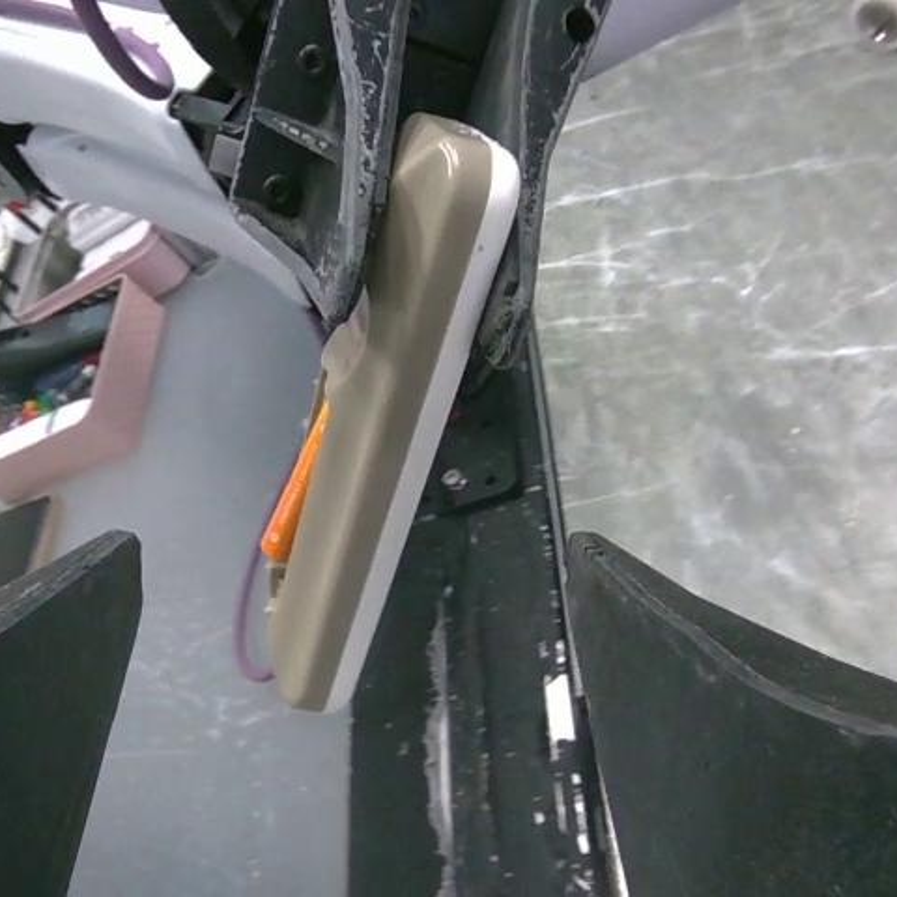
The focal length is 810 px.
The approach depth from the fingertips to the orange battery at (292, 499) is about 3 cm.
